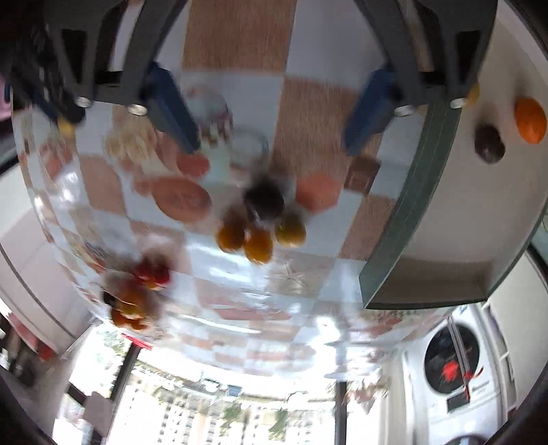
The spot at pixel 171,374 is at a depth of 210.6 cm.
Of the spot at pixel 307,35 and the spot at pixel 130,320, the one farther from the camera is the spot at pixel 130,320.
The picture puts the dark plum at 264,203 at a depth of 12.9 cm.
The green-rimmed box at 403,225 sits 11.9 cm from the camera.
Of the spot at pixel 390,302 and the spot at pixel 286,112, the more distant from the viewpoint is the spot at pixel 390,302.
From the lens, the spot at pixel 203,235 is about 17.3 cm away.
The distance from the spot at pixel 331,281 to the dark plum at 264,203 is 11.1 cm.
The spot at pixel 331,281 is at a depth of 18.8 cm.
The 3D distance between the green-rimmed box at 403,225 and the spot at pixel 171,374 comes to 343.3 cm.
